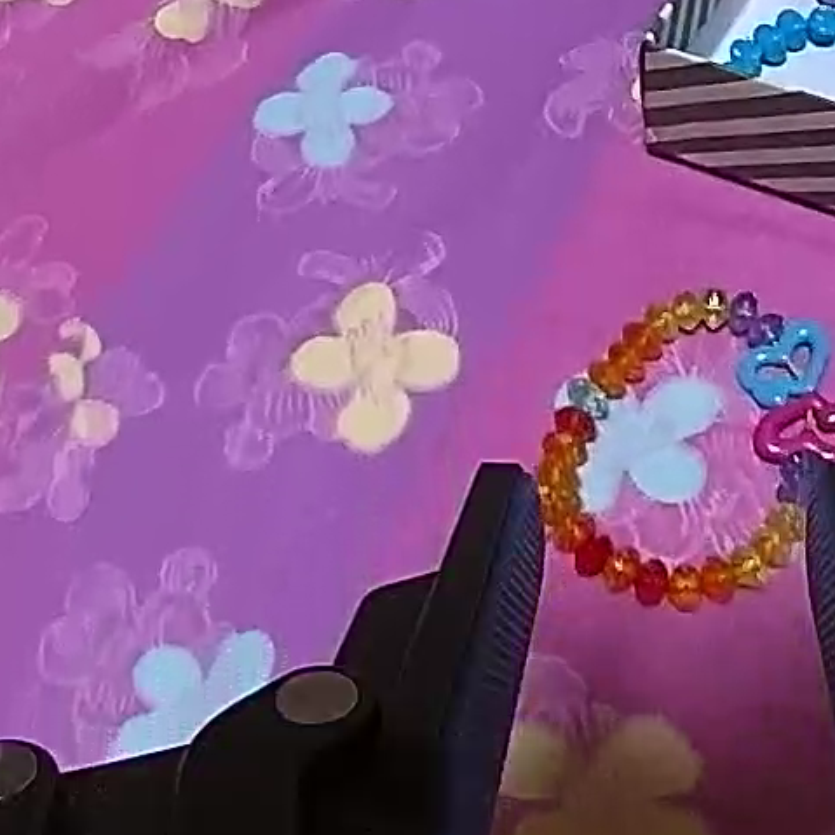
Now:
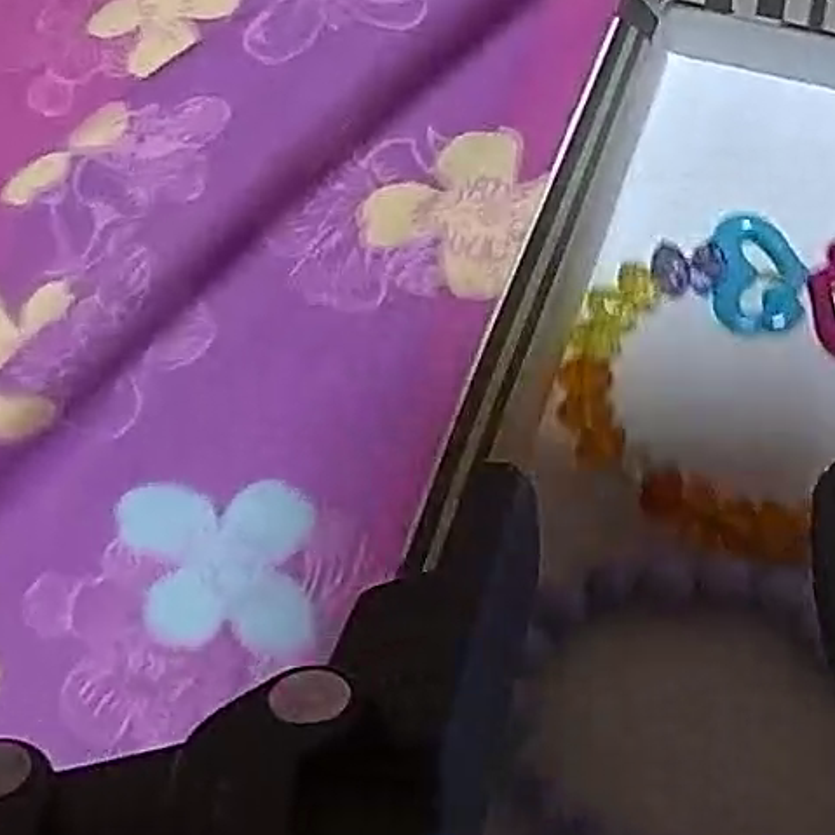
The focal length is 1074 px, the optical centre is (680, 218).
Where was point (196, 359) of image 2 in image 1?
out of view
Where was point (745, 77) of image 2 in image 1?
out of view
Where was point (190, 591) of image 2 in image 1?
out of view
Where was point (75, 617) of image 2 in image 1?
out of view
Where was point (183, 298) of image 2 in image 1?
out of view
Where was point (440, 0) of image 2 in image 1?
out of view
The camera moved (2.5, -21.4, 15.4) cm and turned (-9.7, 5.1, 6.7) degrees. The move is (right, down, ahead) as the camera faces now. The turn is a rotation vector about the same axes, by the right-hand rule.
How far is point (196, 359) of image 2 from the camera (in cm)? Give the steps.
Same point in image 1: out of view, so can't triangulate
Depth by eye ~ 18.9 cm
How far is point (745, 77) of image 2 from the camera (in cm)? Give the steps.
Same point in image 1: out of view, so can't triangulate
Depth by eye ~ 21.9 cm
